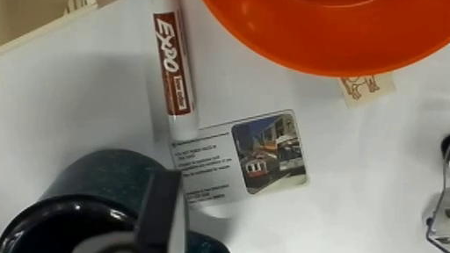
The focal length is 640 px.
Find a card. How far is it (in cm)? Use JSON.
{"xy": [237, 164], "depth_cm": 43.3}
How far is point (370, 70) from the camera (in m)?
0.332
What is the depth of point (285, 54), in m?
0.345
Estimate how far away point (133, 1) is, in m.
0.404
